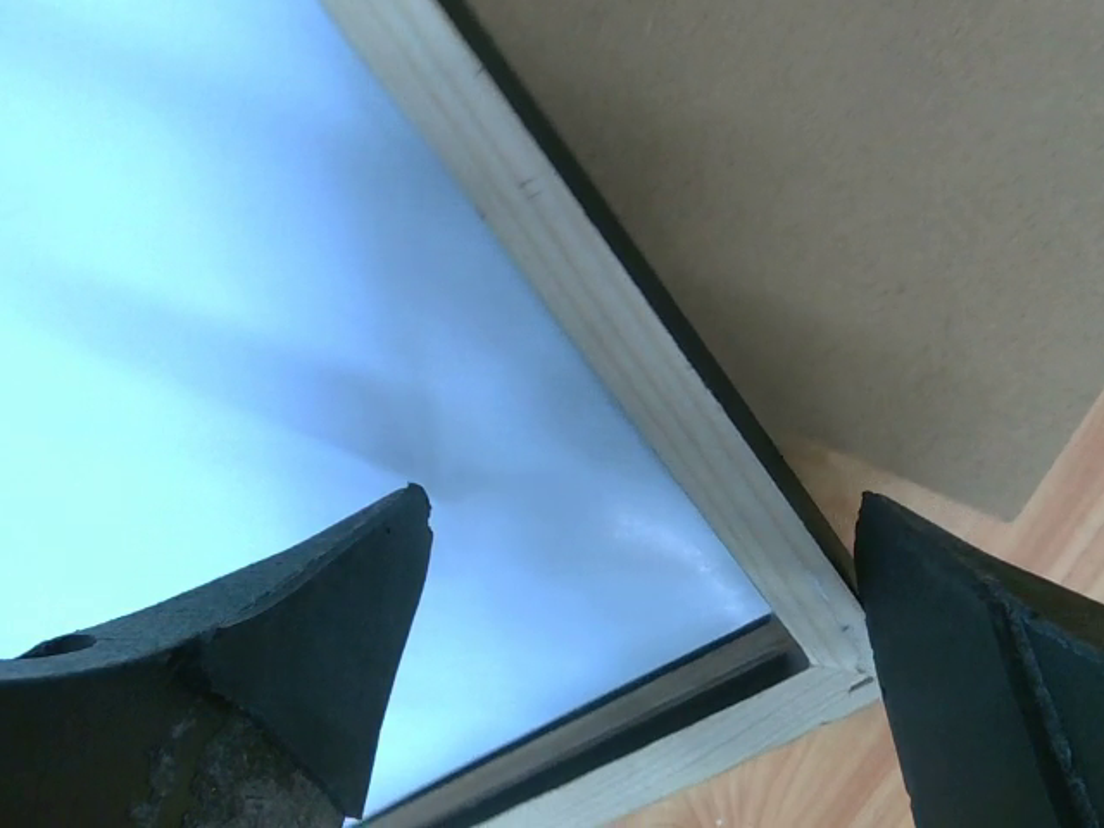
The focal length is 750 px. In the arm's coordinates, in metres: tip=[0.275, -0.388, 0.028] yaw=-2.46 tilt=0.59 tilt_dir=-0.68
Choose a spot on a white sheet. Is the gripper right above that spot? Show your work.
White sheet: pixel (232, 337)
Going straight down, the gripper lands at: (644, 488)
Gap right in the image ≈ -0.084 m
Gap up in the image ≈ 0.031 m
Image right, in the arm's axes = (cos(yaw), sin(yaw)) = (cos(-2.46), sin(-2.46)) = (-0.777, -0.630)
Image up, in the arm's axes = (-sin(yaw), cos(yaw)) = (0.630, -0.777)
Move = gap right × image right + gap up × image up = -0.084 × (-0.777, -0.630) + 0.031 × (0.630, -0.777) = (0.085, 0.029) m
Goal = tip + move = (0.275, -0.388) + (0.085, 0.029) = (0.360, -0.359) m
Distance to move = √(0.085² + 0.029²) = 0.090 m
Lined up (within 0.02 m)? 0.090 ≥ 0.02, so no
